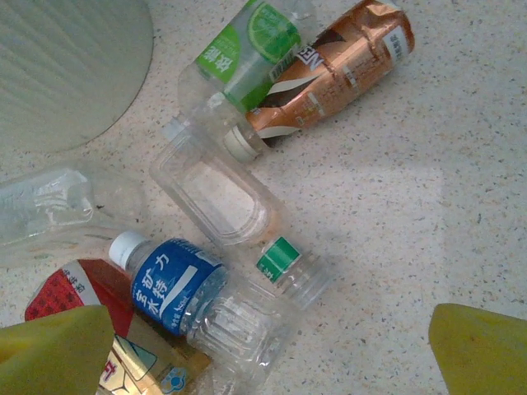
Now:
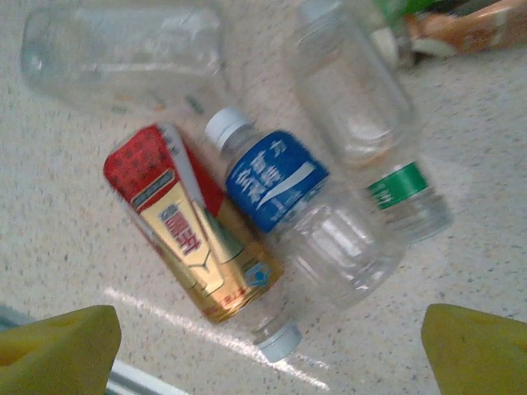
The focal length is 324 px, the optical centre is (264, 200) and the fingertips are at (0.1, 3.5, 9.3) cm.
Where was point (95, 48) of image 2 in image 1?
out of view
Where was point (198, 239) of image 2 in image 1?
[113, 363]
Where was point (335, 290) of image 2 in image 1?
[243, 372]
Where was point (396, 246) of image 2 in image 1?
[290, 314]
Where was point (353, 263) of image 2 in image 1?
[248, 346]
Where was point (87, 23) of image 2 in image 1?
out of view
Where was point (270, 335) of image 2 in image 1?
out of view
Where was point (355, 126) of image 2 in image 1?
[227, 217]
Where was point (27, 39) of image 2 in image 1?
out of view
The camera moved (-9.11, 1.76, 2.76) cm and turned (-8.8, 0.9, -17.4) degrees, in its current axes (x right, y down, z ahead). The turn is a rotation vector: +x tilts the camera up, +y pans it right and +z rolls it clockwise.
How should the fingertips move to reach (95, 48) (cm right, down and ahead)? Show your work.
Match in image 1: out of view, so can't triangulate
Depth by eye ≈ 20.9 cm
Right of the camera ≈ -11.1 cm
Down from the camera ≈ -10.0 cm
From the fingertips = (right, down, depth) − fingertips = (-11.1, -10.0, 20.9) − (0.1, 3.5, 9.3) = (-11.2, -13.5, 11.6) cm
If I closed now, would that point be between the fingertips? no
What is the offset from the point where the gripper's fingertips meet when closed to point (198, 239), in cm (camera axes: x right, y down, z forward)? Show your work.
Match in image 1: (113, 363)
Lens distortion: small
Without the rotation = (113, 363) rotated by (8.8, -0.9, 17.4) degrees = (82, 257)
Parallax in x = 82 − 198 = -116 px
Pixels from centre = 82 − 264 = -182 px
Depth = (focal length × move right − pixels from centre × move ahead) / parallax = (324 × (-9.11) − (-182) × 2.76) / (-116) = (-2951.64 − (-502.32)) / (-116) = -2449.32 / (-116) = 21.1 cm
Right of the camera = (x − centre x) × depth / focal length = (198 − 264) × 21.1 / 324 = -4.3 cm
Down from the camera = (y − centre y) × depth / focal length = (239 − 200) × 21.1 / 324 = 2.5 cm
From the fingertips = (right, down, depth) − fingertips = (-4.3, 2.5, 21.1) − (0.1, 3.5, 9.3) = (-4.4, -1.0, 11.8) cm
If I closed now, would that point be between the fingertips? no
